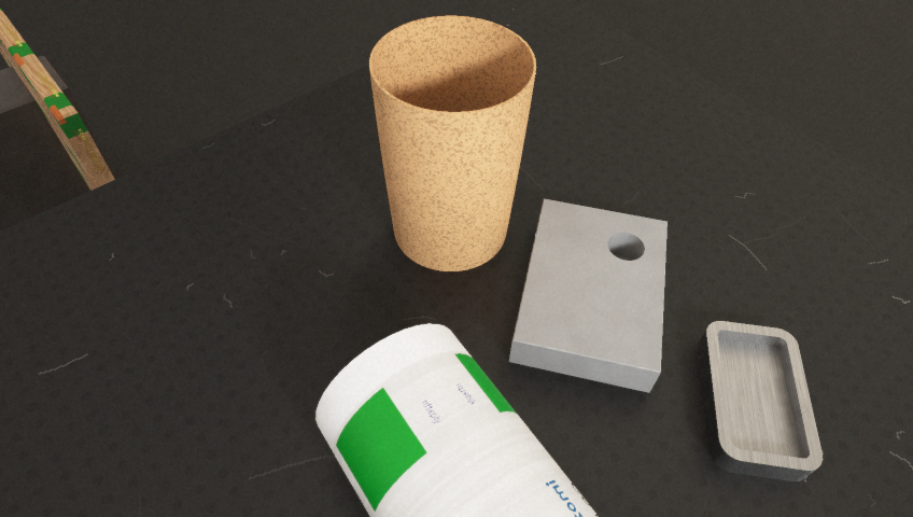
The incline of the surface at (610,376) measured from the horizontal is 90 deg.
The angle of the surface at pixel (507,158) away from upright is 2 deg.
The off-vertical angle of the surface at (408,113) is 1 deg.
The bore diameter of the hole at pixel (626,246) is 19 mm.
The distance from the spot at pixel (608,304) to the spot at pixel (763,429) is 87 mm.
